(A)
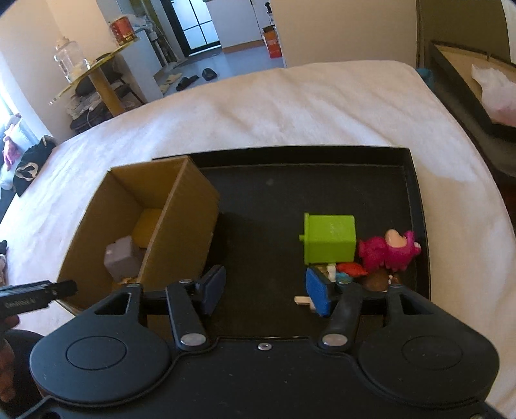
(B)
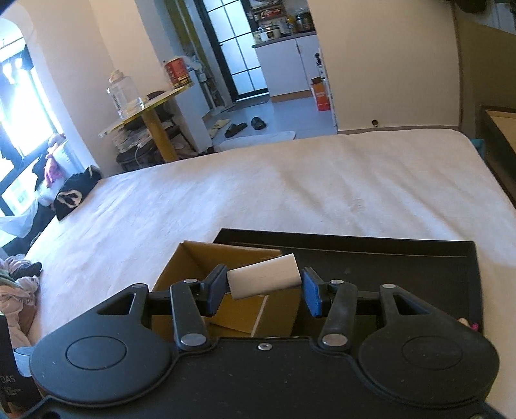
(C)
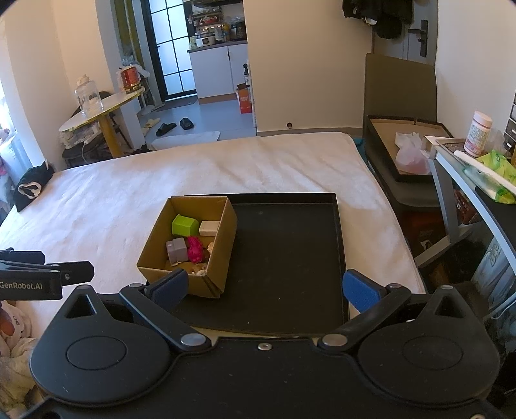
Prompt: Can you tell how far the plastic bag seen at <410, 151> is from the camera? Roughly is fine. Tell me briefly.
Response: It's roughly 65 cm from the lens.

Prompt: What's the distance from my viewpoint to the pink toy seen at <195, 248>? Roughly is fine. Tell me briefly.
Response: The depth is 48 cm.

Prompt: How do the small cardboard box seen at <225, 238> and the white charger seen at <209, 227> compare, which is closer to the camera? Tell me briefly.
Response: The small cardboard box is closer.

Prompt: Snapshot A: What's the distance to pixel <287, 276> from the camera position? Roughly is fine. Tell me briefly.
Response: 24 cm from the camera.

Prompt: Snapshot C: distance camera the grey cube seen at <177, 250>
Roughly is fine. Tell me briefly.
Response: Roughly 47 cm.

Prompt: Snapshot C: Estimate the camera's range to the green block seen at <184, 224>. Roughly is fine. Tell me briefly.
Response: Estimated at 51 cm.

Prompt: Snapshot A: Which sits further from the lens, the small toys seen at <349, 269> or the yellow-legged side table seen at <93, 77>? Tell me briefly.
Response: The yellow-legged side table is more distant.

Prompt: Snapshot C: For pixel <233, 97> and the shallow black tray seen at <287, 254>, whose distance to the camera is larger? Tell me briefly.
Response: Pixel <233, 97> is farther.

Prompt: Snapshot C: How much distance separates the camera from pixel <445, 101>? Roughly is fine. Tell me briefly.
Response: I'd say 74 cm.

